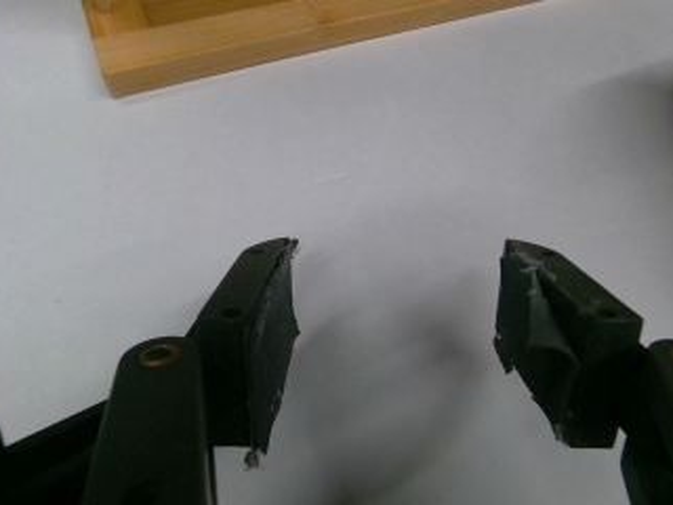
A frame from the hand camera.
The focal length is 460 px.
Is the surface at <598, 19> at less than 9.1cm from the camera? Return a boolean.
False

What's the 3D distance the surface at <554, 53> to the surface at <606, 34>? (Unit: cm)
3.2

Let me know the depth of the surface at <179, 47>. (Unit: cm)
16.8

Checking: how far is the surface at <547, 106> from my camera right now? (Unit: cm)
17.0

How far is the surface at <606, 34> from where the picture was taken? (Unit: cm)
19.5

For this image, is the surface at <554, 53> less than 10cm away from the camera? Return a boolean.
False

